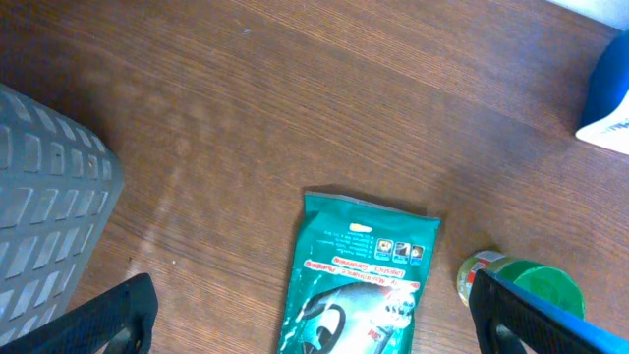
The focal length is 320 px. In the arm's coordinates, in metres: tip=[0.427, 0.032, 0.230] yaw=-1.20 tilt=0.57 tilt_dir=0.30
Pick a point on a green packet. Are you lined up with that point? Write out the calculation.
Green packet: pixel (366, 242)
Spot straight below the gripper: (303, 235)
Gap right in the picture ≈ 0.060 m
Gap up in the picture ≈ -0.005 m
Picture right, in the arm's axes = (cos(yaw), sin(yaw)) = (cos(-1.20), sin(-1.20)) = (0.362, -0.932)
Picture up, in the arm's axes = (-sin(yaw), cos(yaw)) = (0.932, 0.362)
Move = gap right · picture right + gap up · picture up = 0.060 · (0.362, -0.932) + (-0.005) · (0.932, 0.362) = (0.017, -0.058) m
Goal = tip + move = (0.427, 0.032) + (0.017, -0.058) = (0.444, -0.026) m
Distance to move = √(0.017² + (-0.058)²) = 0.060 m
Lined up (within 0.02 m)? 0.060 ≥ 0.02, so no
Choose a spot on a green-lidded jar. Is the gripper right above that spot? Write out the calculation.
Green-lidded jar: pixel (543, 279)
Spot straight below the gripper: (303, 235)
Gap right in the picture ≈ 0.194 m
Gap up in the picture ≈ -0.029 m
Picture right, in the arm's axes = (cos(yaw), sin(yaw)) = (cos(-1.20), sin(-1.20)) = (0.362, -0.932)
Picture up, in the arm's axes = (-sin(yaw), cos(yaw)) = (0.932, 0.362)
Move = gap right · picture right + gap up · picture up = 0.194 · (0.362, -0.932) + (-0.029) · (0.932, 0.362) = (0.043, -0.191) m
Goal = tip + move = (0.427, 0.032) + (0.043, -0.191) = (0.470, -0.159) m
Distance to move = √(0.043² + (-0.191)²) = 0.196 m
Lined up (within 0.02 m)? 0.196 ≥ 0.02, so no
